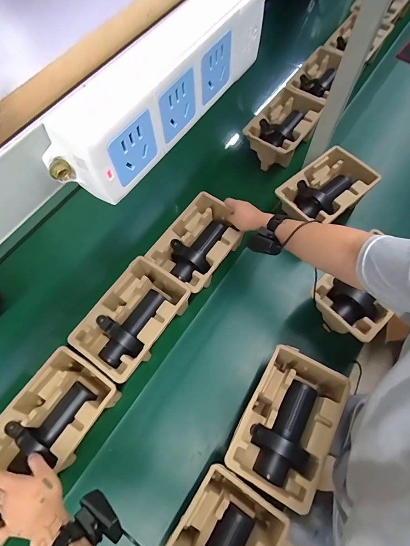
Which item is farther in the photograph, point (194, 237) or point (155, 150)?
point (194, 237)

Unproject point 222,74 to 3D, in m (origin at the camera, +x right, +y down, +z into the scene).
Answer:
(0.012, -0.136, 0.211)

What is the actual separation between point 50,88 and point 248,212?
0.557 m

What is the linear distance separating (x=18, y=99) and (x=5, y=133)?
17 millimetres

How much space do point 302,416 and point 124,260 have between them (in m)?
1.142

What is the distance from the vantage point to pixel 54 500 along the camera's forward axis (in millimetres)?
430

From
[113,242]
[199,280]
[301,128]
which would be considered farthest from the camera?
[113,242]

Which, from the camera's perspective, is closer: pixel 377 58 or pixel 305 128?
pixel 305 128

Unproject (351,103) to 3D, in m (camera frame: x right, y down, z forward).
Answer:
(0.595, -0.692, 1.245)

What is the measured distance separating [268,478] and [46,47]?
0.664 metres

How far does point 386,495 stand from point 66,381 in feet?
1.728

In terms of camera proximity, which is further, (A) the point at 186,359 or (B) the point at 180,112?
(A) the point at 186,359

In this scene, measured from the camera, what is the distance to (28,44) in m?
0.310

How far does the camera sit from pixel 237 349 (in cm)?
83.3

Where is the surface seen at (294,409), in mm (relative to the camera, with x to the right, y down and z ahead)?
(162, 247, 553)

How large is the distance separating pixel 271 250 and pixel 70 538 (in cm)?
49.8

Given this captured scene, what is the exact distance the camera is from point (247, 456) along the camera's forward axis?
557mm

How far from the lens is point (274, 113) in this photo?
853 millimetres

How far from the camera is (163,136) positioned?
0.193 meters

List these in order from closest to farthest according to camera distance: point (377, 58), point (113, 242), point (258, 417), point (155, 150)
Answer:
point (155, 150)
point (258, 417)
point (377, 58)
point (113, 242)

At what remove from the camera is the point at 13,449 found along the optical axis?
0.551 m

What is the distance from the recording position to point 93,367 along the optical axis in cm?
58.4

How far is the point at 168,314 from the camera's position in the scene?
0.613 m
